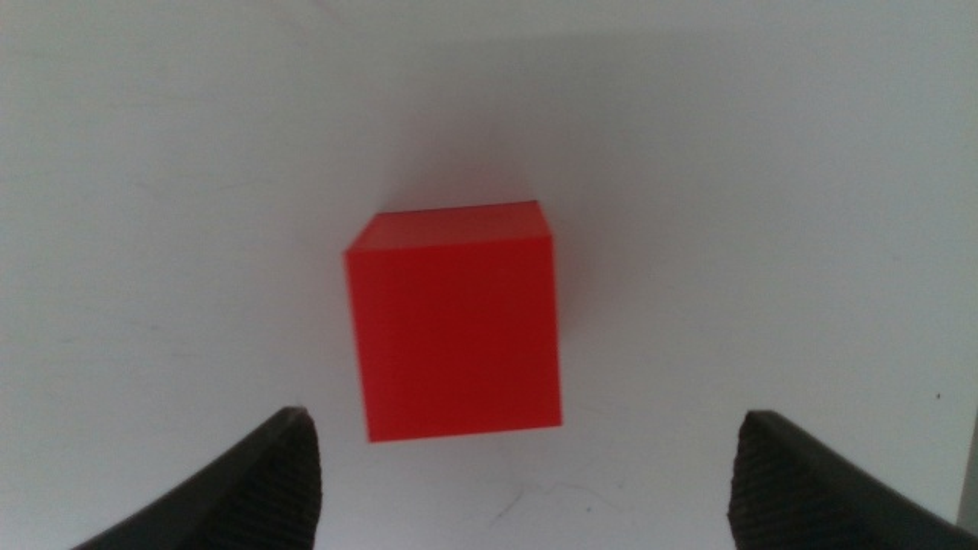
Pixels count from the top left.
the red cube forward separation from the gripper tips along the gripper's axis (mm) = 46
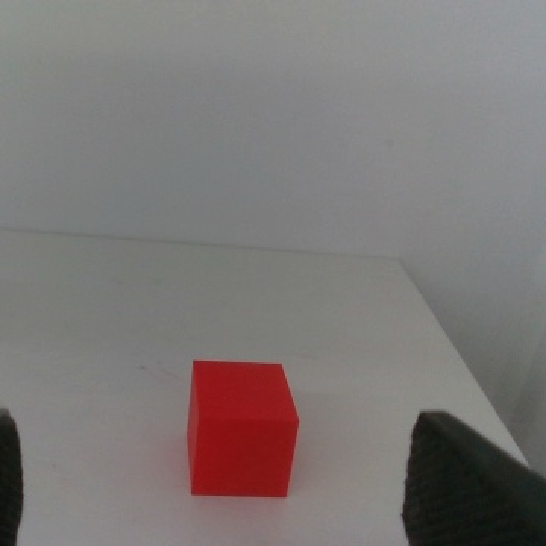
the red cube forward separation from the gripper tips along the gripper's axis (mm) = 194
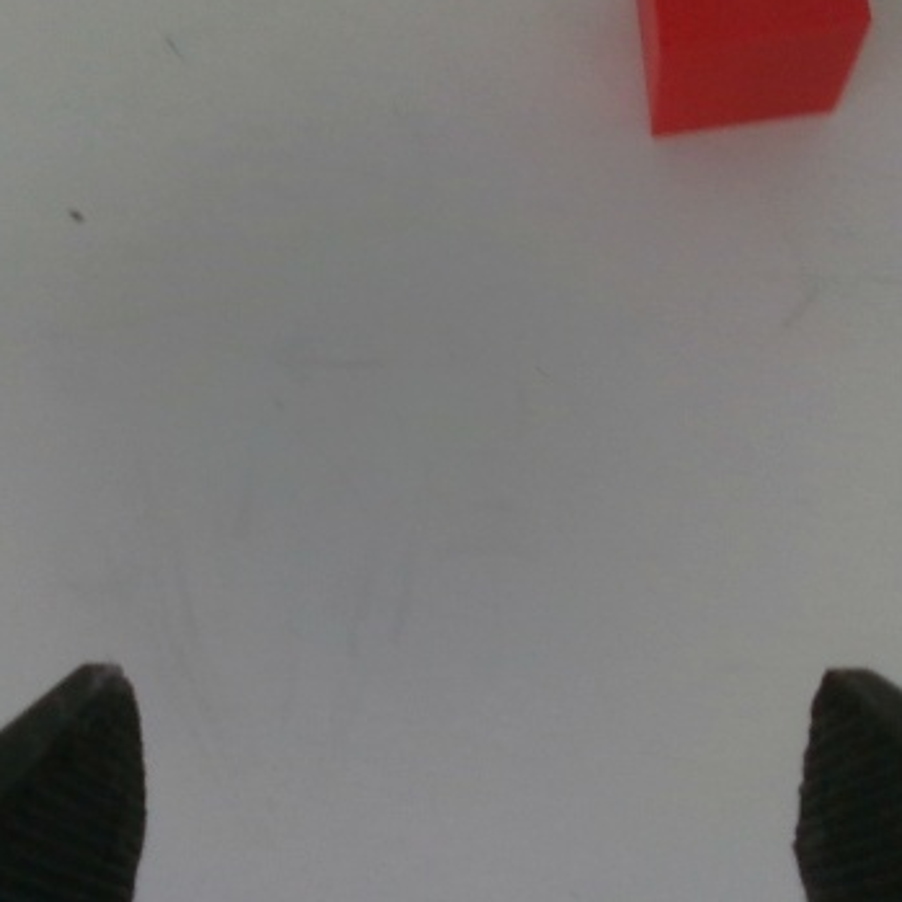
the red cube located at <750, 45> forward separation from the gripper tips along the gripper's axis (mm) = 197
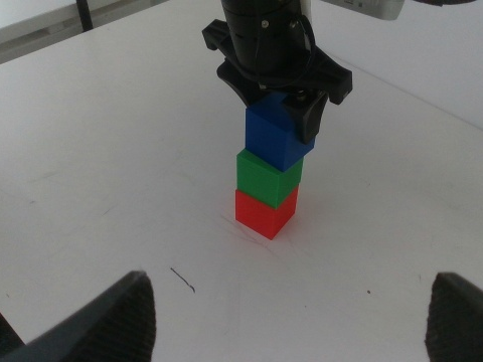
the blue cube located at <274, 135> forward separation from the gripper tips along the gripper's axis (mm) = 296
